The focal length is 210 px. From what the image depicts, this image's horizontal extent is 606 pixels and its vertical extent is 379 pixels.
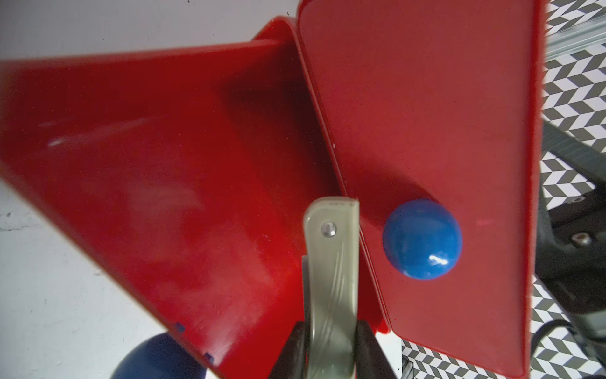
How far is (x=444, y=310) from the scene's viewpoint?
0.364 feet

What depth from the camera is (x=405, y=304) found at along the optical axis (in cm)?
12.3

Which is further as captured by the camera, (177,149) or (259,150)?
(259,150)

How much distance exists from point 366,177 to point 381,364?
0.222 ft

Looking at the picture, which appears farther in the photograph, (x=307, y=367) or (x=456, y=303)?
(x=456, y=303)

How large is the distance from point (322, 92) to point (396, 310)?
12.6 cm

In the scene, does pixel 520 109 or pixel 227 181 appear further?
pixel 227 181

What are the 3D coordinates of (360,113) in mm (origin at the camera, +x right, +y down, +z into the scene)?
(25, -30, 91)

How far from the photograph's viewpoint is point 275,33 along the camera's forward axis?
0.099m

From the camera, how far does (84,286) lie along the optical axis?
5.68 inches

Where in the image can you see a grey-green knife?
(331, 263)

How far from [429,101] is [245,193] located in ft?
0.322

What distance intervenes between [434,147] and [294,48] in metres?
0.080

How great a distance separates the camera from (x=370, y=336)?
0.076 meters

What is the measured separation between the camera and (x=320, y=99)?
0.097 metres

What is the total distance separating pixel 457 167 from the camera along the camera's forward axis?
8.0 cm

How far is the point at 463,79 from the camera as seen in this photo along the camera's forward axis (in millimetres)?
70

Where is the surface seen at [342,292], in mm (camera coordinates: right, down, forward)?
(15, 36, 78)
